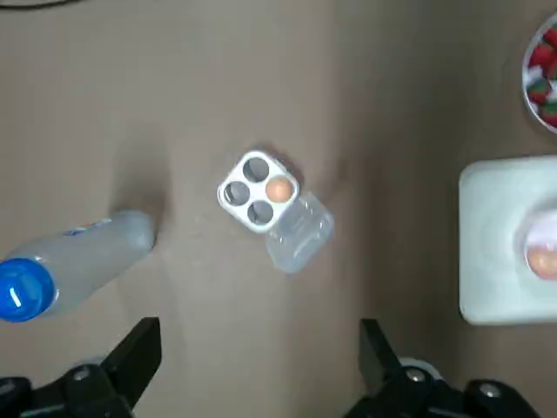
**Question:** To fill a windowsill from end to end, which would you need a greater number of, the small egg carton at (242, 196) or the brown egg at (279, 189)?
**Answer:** The brown egg

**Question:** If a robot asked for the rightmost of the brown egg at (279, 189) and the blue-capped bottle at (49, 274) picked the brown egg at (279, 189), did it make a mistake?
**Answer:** No

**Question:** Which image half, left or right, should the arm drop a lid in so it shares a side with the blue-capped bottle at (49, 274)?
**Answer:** Left

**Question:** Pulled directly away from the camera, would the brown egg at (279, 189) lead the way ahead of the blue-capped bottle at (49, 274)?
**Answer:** Yes

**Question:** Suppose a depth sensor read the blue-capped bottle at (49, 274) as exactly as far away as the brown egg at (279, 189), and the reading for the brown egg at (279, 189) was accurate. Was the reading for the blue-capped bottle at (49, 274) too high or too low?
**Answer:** Too high

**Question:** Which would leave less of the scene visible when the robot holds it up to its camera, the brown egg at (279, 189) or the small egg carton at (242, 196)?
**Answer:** The small egg carton

